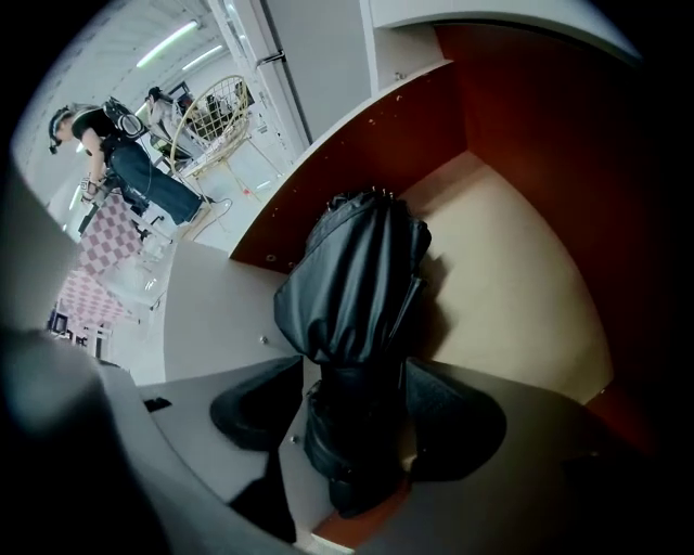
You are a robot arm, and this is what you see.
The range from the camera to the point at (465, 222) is 11.9cm.
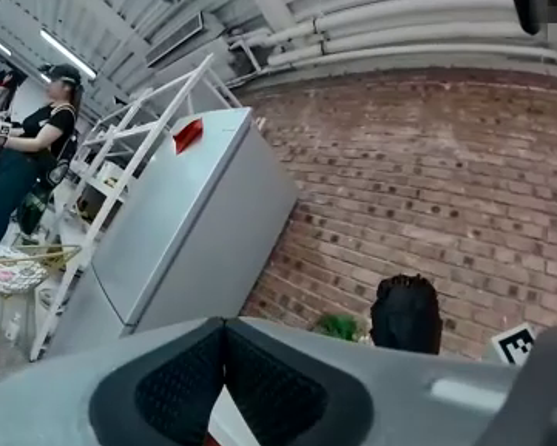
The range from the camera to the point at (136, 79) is 308.2cm.
